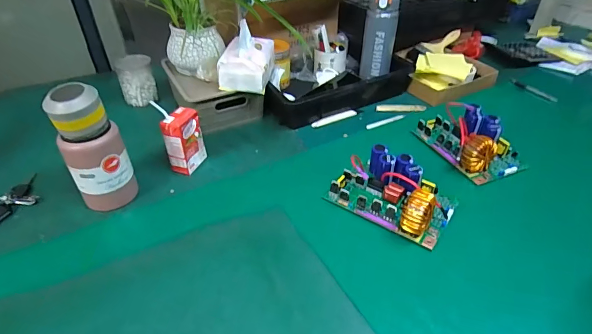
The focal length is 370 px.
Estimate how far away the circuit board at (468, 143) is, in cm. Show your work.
Edges: (446, 106), (524, 169)
True size ≈ 19.9 cm
Apparent size = sqrt((524 - 446)^2 + (169 - 106)^2) = 100 px
Distance from the camera = focal length * true size / apparent size = 370 * 19.9 / 100 = 73.6 cm
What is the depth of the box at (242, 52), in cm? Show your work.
Edges: (244, 18), (244, 92)
True size ≈ 15.5 cm
Apparent size = 92 - 18 = 74 px
Distance from the camera = focal length * true size / apparent size = 370 * 15.5 / 74 = 77.5 cm
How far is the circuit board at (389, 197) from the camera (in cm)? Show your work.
Edges: (345, 169), (450, 220)
True size ≈ 19.5 cm
Apparent size = sqrt((450 - 345)^2 + (220 - 169)^2) = 117 px
Distance from the camera = focal length * true size / apparent size = 370 * 19.5 / 117 = 61.7 cm
